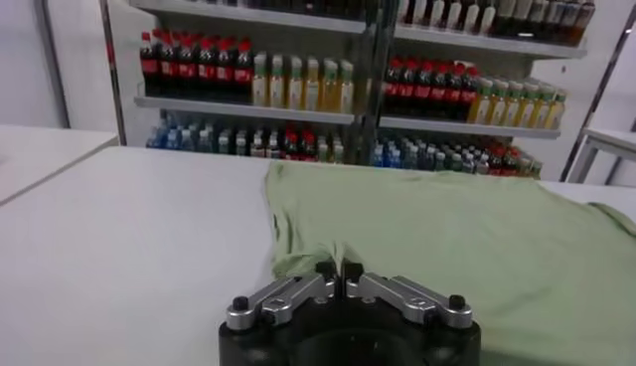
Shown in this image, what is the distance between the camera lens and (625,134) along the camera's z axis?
133.1cm

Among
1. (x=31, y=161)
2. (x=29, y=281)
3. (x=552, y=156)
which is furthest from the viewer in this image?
(x=552, y=156)

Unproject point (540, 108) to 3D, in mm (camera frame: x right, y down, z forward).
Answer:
(1008, -361, 1476)

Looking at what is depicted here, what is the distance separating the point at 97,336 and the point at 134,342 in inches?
1.12

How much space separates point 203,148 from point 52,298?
1209mm

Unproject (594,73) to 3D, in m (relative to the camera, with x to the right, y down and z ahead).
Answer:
(1.186, -0.493, 1.392)

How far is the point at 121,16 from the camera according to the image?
1194 millimetres

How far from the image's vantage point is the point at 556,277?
1.267 ft

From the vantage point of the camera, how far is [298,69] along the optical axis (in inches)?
52.89

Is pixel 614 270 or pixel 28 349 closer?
pixel 28 349

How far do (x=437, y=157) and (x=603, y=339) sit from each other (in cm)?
127.1

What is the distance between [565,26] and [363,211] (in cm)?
151.6

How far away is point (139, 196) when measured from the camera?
0.44 metres

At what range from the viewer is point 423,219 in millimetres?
483

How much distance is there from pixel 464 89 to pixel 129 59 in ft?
4.58

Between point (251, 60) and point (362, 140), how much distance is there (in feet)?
1.83

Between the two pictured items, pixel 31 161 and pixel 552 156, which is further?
pixel 552 156

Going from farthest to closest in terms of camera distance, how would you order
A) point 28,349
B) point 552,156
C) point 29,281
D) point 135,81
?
point 552,156, point 135,81, point 29,281, point 28,349

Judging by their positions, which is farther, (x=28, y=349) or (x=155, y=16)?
(x=155, y=16)

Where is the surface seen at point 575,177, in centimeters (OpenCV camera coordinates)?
(111.9, -4.7, 140.9)

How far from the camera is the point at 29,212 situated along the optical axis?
37.5 centimetres

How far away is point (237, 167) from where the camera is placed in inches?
22.62

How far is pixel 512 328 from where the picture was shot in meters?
0.30
